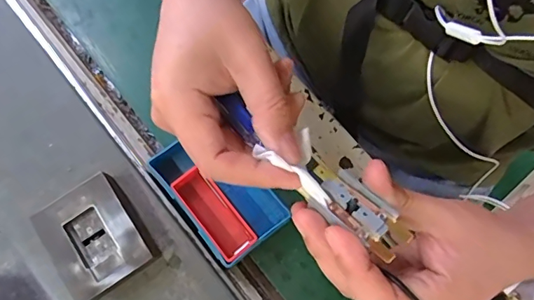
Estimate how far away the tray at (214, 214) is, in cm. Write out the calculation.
Opposite edges: (185, 173), (244, 251)
Physical size ≈ 8.5 cm
Size in the image = sqrt((244 - 185)^2 + (251 - 173)^2) = 98 px
Focal length ≈ 460 px
Depth = focal length * physical size / size in the image = 460 * 8.5 / 98 = 39.9 cm
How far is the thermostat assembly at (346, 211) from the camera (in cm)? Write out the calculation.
Opposite edges: (304, 172), (399, 243)
Physical size ≈ 5.9 cm
Size in the image = sqrt((399 - 304)^2 + (243 - 172)^2) = 119 px
Depth = focal length * physical size / size in the image = 460 * 5.9 / 119 = 22.8 cm
